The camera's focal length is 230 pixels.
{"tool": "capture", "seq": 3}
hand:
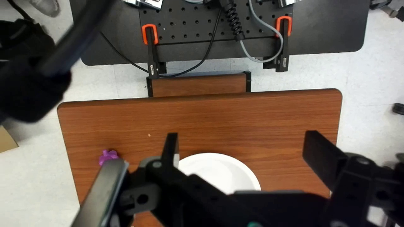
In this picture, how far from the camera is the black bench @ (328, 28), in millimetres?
446 mm.

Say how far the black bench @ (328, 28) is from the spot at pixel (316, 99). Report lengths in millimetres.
136 mm.

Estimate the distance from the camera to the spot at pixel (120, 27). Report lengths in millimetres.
457 mm.

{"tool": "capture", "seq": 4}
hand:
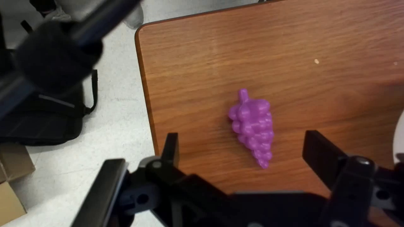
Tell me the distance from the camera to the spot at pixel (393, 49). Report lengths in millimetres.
253 mm.

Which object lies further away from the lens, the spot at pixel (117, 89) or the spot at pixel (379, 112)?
The spot at pixel (117, 89).

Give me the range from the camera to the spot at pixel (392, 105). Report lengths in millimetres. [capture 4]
255 mm.

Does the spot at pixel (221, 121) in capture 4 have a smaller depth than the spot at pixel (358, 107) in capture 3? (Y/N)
Y.

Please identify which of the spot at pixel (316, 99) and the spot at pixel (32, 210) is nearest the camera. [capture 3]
The spot at pixel (316, 99).

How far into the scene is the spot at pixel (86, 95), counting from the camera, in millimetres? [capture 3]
1230 mm.

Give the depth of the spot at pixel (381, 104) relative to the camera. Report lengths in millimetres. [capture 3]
1237 mm.

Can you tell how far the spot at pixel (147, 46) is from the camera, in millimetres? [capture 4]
251 mm.

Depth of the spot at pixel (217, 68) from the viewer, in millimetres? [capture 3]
1139 mm.

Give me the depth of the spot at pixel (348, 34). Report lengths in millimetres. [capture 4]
253 mm.

